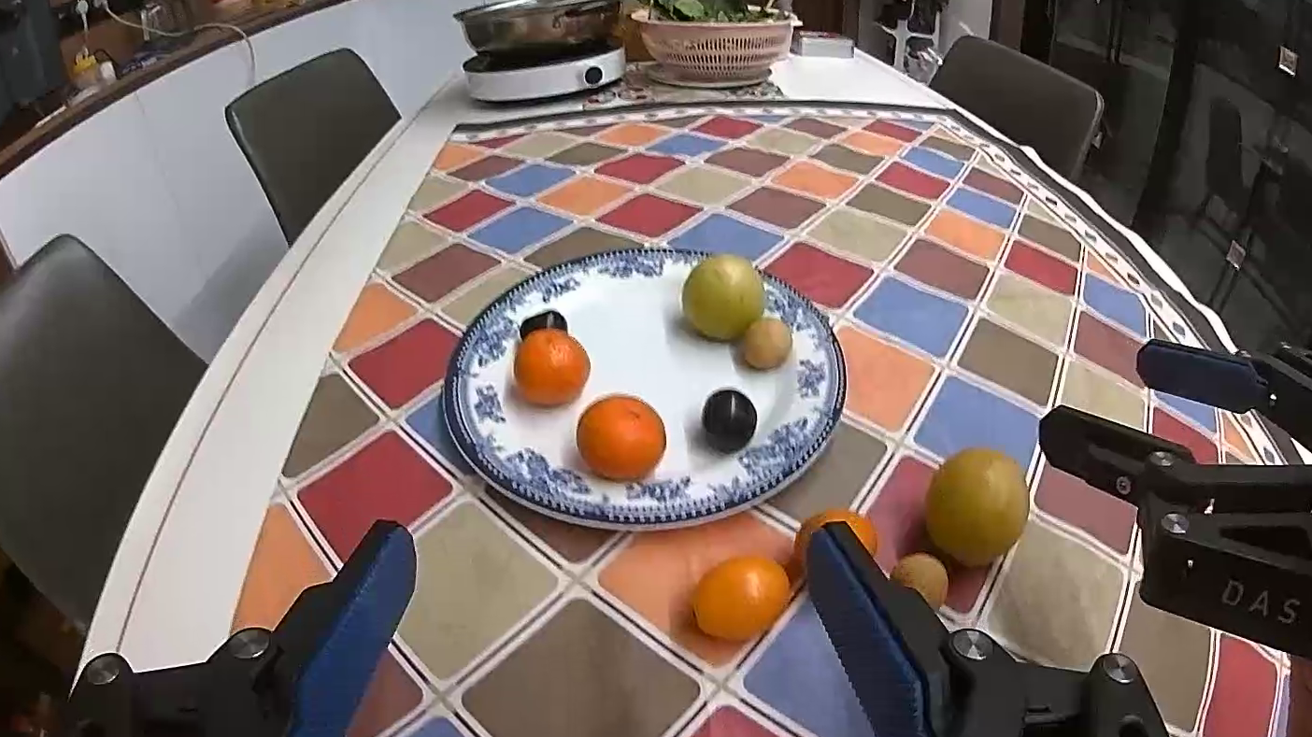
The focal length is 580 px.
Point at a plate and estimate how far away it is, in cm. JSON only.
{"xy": [619, 299], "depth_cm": 37.2}
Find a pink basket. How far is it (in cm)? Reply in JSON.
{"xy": [712, 54], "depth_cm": 69.9}
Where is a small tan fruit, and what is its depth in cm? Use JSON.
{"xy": [769, 341], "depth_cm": 30.4}
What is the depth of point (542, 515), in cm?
26.2
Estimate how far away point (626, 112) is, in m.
0.70
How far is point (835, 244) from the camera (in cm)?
41.3
